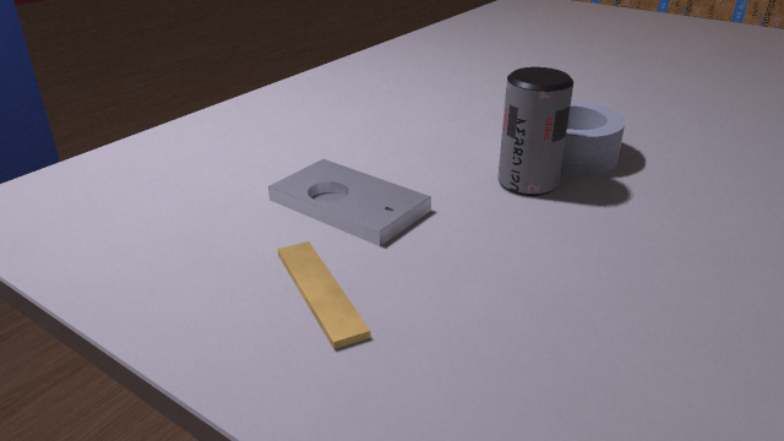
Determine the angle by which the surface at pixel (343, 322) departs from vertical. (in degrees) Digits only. 90
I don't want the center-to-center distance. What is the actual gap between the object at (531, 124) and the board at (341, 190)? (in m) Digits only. 0.092
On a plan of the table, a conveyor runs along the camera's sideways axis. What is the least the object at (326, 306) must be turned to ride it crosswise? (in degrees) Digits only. 26
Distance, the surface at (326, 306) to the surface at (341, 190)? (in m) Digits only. 0.195
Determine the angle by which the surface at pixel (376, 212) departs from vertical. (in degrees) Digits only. 90
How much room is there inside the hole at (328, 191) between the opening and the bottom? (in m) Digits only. 0.012
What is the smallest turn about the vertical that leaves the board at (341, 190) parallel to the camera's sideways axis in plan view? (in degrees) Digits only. 37
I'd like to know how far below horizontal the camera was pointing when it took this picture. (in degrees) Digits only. 31
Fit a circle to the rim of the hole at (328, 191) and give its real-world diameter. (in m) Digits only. 0.042
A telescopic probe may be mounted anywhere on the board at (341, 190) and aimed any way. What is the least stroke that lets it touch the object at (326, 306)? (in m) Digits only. 0.042
